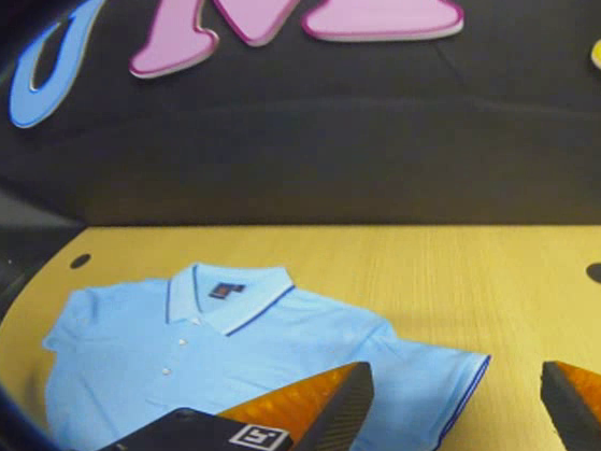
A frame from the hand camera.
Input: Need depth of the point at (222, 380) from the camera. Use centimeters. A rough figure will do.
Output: 28 cm
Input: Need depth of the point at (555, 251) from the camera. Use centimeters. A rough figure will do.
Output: 32 cm
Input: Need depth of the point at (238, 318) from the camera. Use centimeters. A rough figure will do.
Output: 36 cm
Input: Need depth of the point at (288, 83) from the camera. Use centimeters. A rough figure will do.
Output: 35 cm
